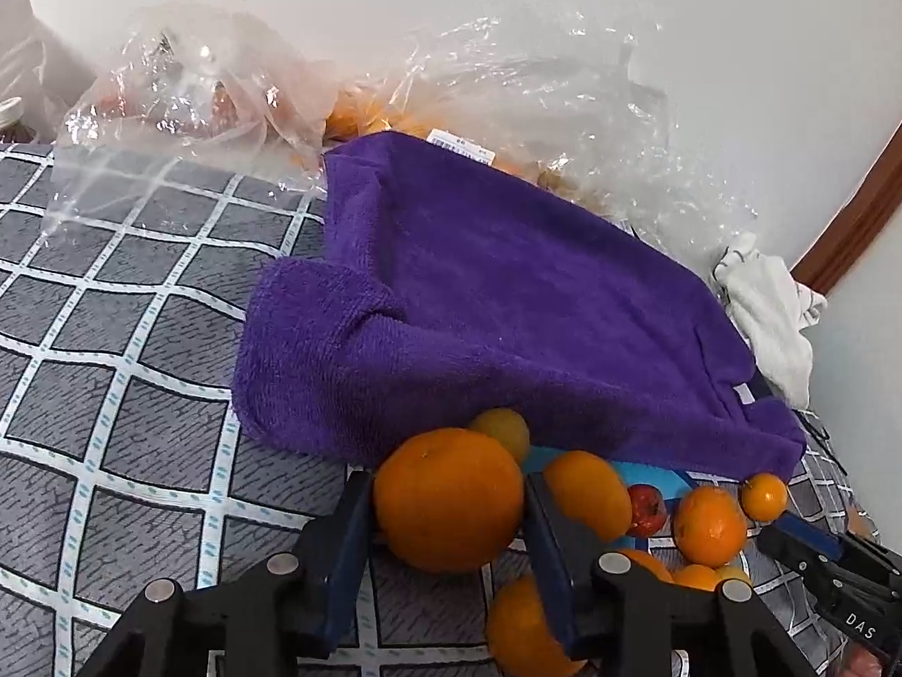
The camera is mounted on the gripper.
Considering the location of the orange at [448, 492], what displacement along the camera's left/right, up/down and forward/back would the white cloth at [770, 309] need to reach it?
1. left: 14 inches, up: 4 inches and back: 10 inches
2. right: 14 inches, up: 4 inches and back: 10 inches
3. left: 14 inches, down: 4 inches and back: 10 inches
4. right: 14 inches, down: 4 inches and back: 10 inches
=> 3
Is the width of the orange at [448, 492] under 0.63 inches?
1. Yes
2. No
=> 2
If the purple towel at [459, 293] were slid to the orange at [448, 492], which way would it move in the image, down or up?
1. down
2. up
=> 1
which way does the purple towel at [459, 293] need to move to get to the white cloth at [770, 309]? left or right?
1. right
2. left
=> 1
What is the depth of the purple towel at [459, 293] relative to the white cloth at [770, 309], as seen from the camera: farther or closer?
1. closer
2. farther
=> 1
